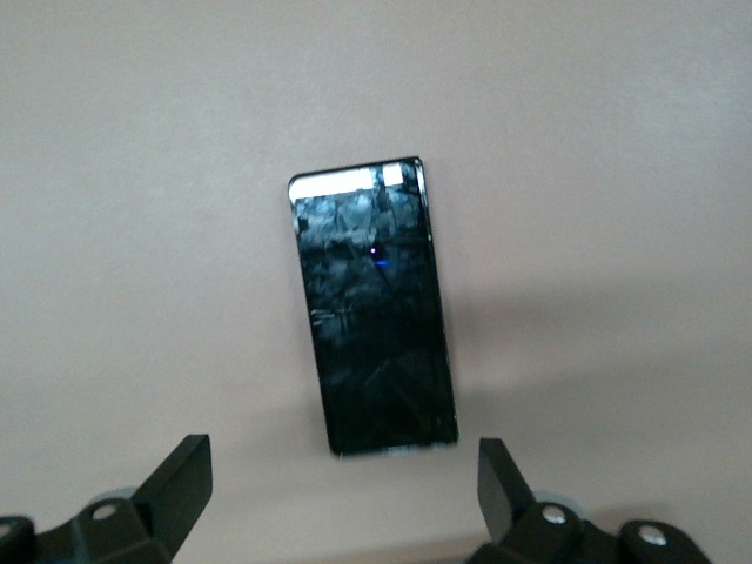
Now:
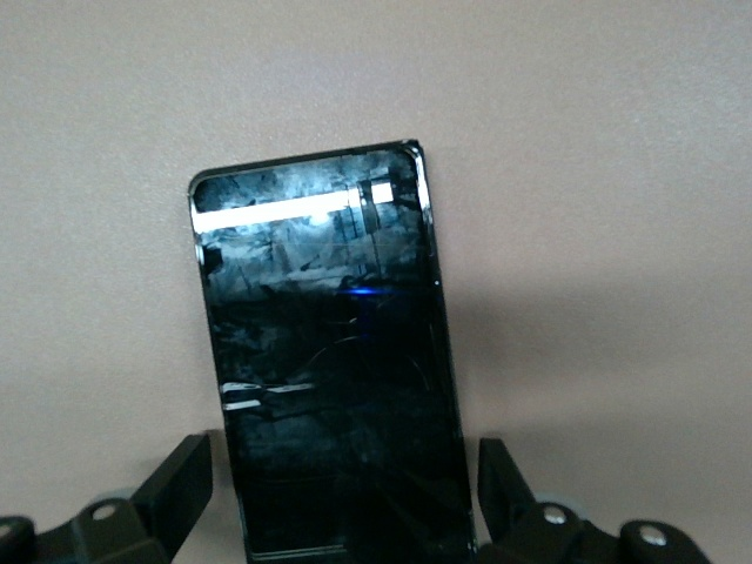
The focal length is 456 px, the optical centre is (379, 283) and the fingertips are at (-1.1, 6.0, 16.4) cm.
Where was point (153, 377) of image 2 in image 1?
[266, 295]
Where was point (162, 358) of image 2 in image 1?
[271, 283]
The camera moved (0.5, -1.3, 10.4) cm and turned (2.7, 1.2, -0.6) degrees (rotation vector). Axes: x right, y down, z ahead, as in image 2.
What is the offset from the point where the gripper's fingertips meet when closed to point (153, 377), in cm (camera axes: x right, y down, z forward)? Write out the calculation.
Same point in image 1: (266, 295)
Lens distortion: small
Corrected for the turn = (266, 295) rotated by (-2.7, -1.2, 0.6) degrees = (255, 315)
Shift in x = 255 - 153 = 102 px
Pixels from centre = 255 - 379 = -124 px
Depth = (focal length * move right - pixels from centre * move ahead) / shift = (456 * 0.5 - (-124) * 10.4) / 102 = (228 - (-1289.6)) / 102 = 1517.6 / 102 = 14.9 cm
Right of the camera = (x - centre x) * depth / focal length = (153 - 379) * 14.9 / 456 = -7.4 cm
Down from the camera = (y - centre y) * depth / focal length = (377 - 283) * 14.9 / 456 = 3.1 cm
From the fingertips = (right, down, depth) - fingertips = (-7.4, 3.1, 14.9) - (-1.1, 6.0, 16.4) = (-6.3, -2.9, -1.5) cm
Between the fingers? no
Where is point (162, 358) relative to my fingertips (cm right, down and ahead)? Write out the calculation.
Same point in image 1: (271, 283)
Lens distortion: small
Corrected for the turn = (271, 283) rotated by (-2.7, -1.2, 0.6) degrees = (261, 303)
Shift in x = 261 - 162 = 99 px
Pixels from centre = 261 - 379 = -118 px
Depth = (focal length * move right - pixels from centre * move ahead) / shift = (456 * 0.5 - (-118) * 10.4) / 99 = (228 - (-1227.2)) / 99 = 1455.2 / 99 = 14.7 cm
Right of the camera = (x - centre x) * depth / focal length = (162 - 379) * 14.7 / 456 = -7.0 cm
Down from the camera = (y - centre y) * depth / focal length = (358 - 283) * 14.7 / 456 = 2.4 cm
From the fingertips = (right, down, depth) - fingertips = (-7.0, 2.4, 14.7) - (-1.1, 6.0, 16.4) = (-5.9, -3.6, -1.7) cm
Between the fingers? no
